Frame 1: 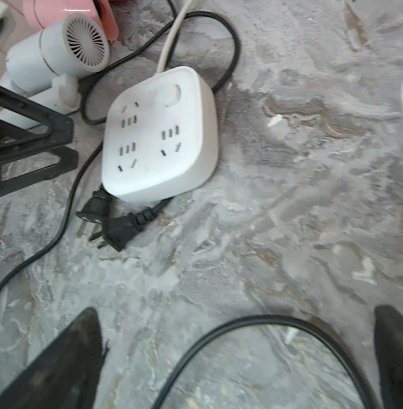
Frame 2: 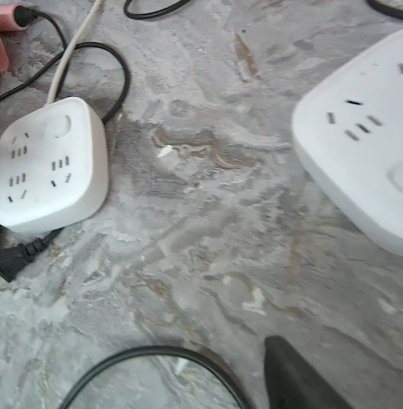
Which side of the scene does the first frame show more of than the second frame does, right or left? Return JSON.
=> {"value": "left"}
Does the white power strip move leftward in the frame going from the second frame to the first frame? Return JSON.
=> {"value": "no"}
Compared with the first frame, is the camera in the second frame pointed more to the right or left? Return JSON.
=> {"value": "right"}
